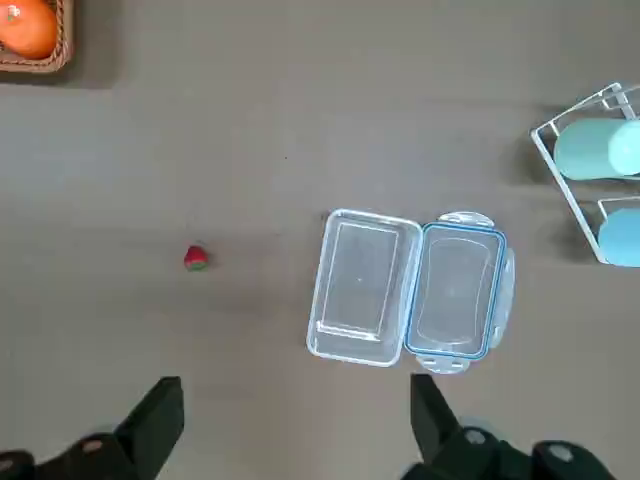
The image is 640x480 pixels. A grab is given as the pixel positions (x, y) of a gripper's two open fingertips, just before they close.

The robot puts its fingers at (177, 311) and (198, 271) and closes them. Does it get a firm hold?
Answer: No

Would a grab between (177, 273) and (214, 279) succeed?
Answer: No

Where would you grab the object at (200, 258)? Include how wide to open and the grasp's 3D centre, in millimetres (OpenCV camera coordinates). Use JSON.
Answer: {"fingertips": [[178, 255], [216, 260]], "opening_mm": 57, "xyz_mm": [-183, 24, 575]}

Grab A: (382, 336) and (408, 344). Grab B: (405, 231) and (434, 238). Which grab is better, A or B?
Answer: A

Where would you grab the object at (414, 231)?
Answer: [[378, 332], [416, 339]]

